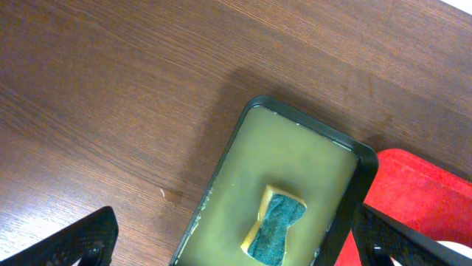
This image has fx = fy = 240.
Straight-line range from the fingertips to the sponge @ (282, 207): 22cm.
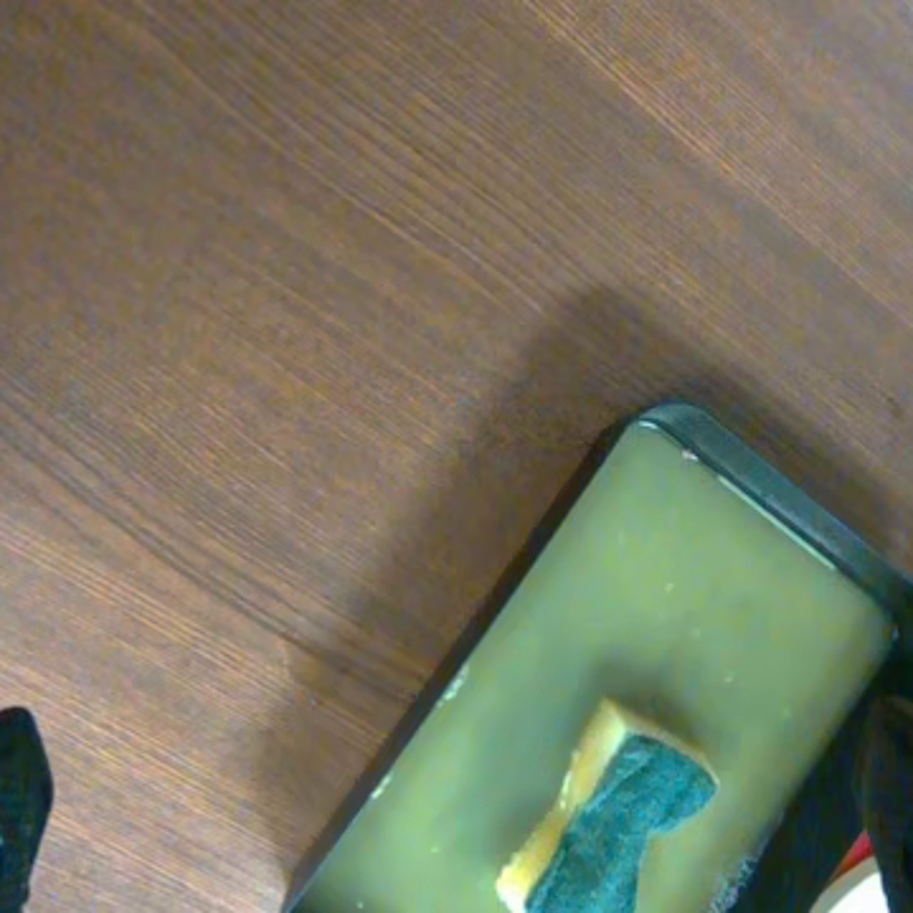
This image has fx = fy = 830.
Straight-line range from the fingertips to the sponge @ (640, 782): 27cm.
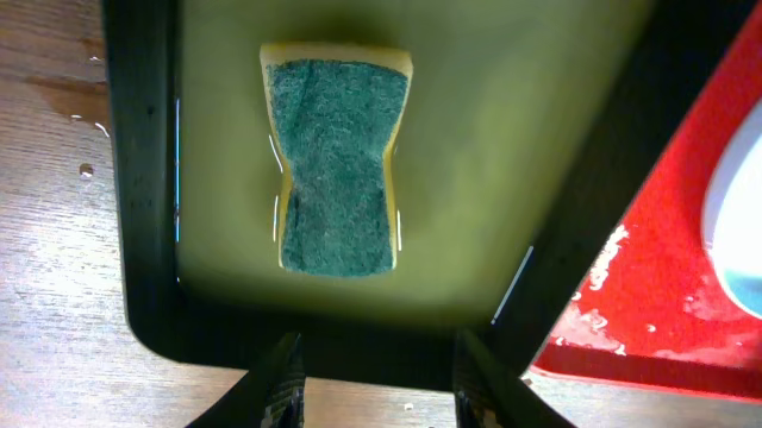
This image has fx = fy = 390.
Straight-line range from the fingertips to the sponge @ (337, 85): 9cm.
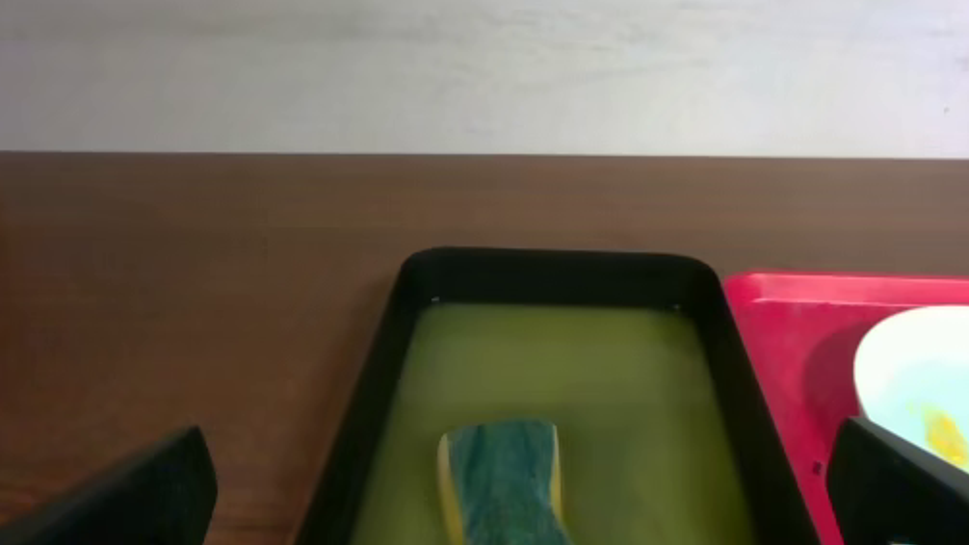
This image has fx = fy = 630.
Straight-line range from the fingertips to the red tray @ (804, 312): 36cm.
